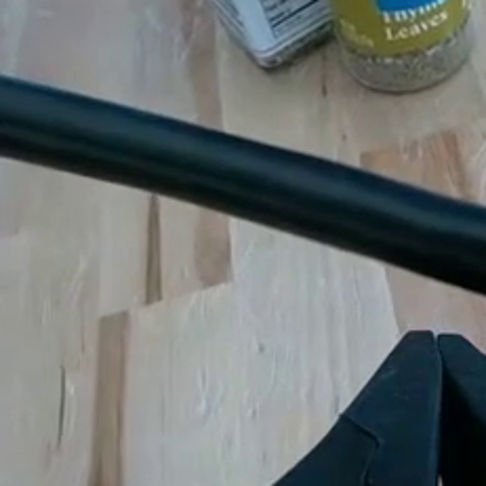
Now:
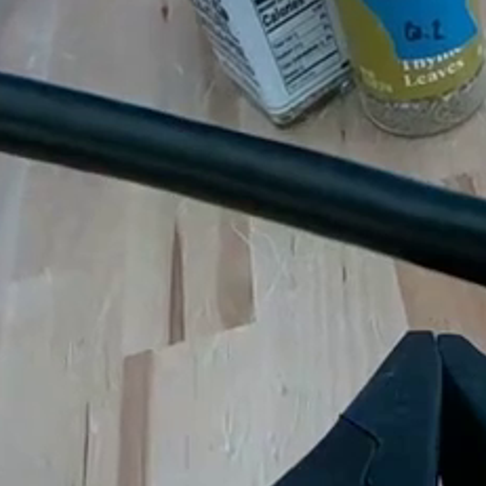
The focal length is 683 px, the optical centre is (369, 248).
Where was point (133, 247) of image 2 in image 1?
[110, 206]
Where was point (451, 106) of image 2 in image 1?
[434, 61]
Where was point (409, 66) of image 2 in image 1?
[390, 18]
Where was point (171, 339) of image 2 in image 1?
[148, 299]
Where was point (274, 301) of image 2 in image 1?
[252, 260]
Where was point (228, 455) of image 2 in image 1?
[204, 414]
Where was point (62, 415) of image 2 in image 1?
[37, 375]
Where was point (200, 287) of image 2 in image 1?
[178, 246]
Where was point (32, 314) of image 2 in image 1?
[7, 274]
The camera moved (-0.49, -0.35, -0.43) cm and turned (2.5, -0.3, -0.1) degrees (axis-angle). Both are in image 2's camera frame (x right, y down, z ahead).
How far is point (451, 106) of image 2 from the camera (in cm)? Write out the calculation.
In image 1: (434, 61)
Lens distortion: small
Without the rotation = (434, 61) rotated by (-2.5, 0.3, 0.1) degrees = (437, 93)
Parallax in x = 437 - 451 = -14 px
Pixels from centre = 437 - 369 = 68 px
Depth = (focal length * move right - pixels from centre * move ahead) / parallax = (683 * (-0.49) - 68 * (-0.43)) / (-14) = (-334.67 - (-29.24)) / (-14) = -305.43 / (-14) = 21.8 cm
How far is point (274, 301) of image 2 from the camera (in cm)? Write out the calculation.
In image 1: (252, 260)
Lens distortion: small
Without the rotation = (252, 260) rotated by (-2.5, 0.3, 0.1) degrees = (255, 290)
Parallax in x = 255 - 274 = -19 px
Pixels from centre = 255 - 369 = -114 px
Depth = (focal length * move right - pixels from centre * move ahead) / parallax = (683 * (-0.49) - (-114) * (-0.43)) / (-19) = (-334.67 - 49.02) / (-19) = -383.69 / (-19) = 20.2 cm
